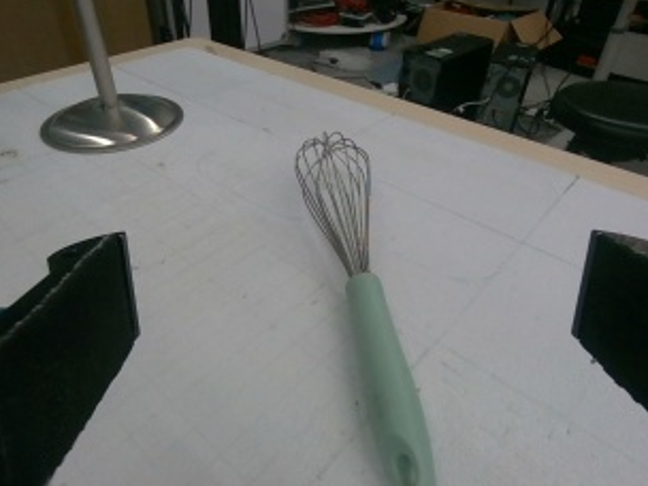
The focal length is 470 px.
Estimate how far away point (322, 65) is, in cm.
259.9
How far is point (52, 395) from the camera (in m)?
0.06
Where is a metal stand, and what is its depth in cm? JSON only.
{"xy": [114, 122], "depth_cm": 48.4}
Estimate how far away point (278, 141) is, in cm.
46.8
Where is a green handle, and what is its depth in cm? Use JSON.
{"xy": [393, 403], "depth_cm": 21.0}
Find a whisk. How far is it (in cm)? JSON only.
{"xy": [331, 160], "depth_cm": 43.5}
